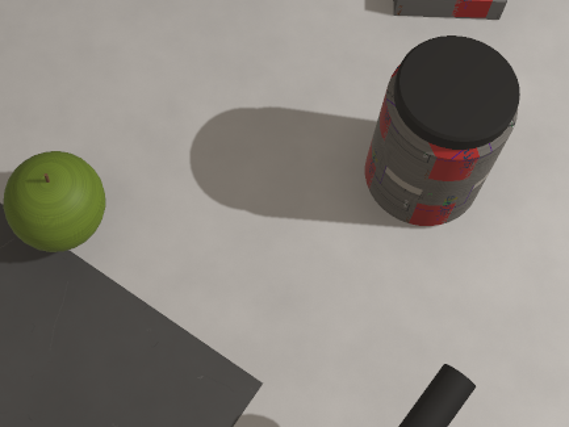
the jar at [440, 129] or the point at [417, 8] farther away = The point at [417, 8]
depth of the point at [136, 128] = 31.2 inches
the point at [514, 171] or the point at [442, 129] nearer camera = The point at [442, 129]
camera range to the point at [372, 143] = 29.4 inches
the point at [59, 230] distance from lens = 27.5 inches
